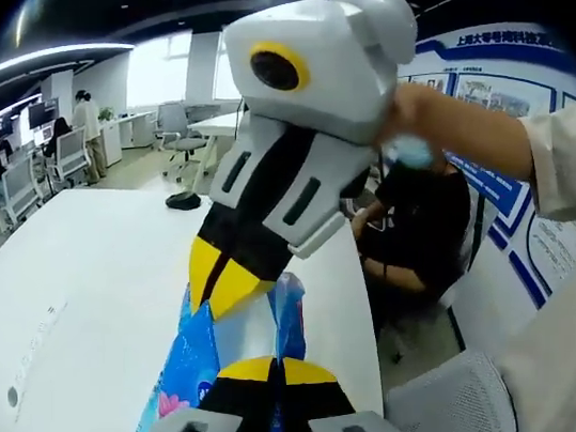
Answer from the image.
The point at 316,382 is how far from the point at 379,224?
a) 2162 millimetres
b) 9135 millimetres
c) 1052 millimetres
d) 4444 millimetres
c
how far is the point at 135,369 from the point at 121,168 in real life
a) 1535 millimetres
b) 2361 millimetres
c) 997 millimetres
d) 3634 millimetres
d
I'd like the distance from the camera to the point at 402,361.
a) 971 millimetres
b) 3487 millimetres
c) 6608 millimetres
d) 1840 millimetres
a
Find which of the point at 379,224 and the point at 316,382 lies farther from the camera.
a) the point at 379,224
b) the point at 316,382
a
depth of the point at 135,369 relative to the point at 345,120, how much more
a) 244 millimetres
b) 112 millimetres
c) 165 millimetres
b
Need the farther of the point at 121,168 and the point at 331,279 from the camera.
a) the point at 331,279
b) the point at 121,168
b
